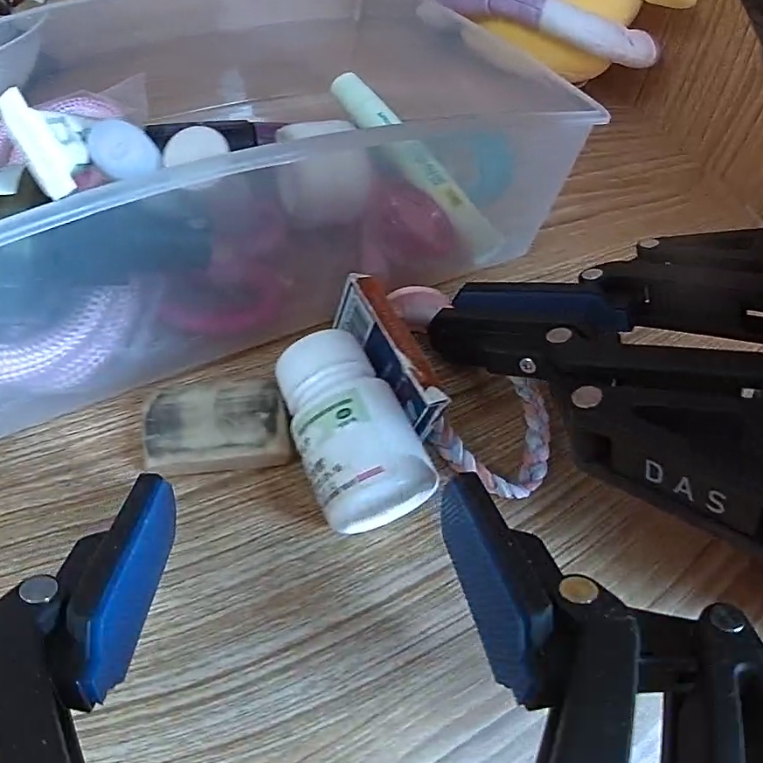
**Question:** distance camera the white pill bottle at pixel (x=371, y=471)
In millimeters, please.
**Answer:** 120 mm.

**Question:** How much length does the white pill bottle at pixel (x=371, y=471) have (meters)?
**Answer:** 0.053 m.

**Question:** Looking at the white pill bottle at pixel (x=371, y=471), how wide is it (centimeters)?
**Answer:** 2.7 cm.

